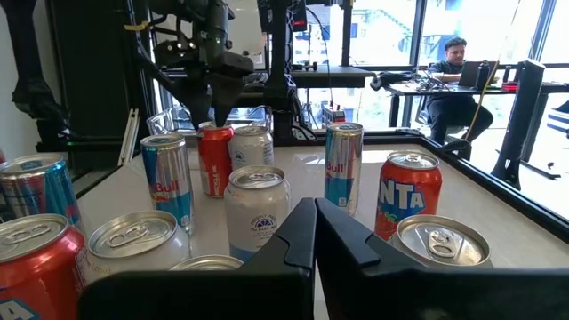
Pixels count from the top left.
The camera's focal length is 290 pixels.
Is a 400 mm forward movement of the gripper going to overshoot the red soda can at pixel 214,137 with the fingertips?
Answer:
Yes
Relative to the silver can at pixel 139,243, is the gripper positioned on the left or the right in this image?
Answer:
Right
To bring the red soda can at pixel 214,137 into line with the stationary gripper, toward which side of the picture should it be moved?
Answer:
Right
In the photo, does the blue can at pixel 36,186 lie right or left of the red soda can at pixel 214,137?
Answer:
Left
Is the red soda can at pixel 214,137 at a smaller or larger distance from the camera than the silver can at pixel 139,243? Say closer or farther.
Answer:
Farther
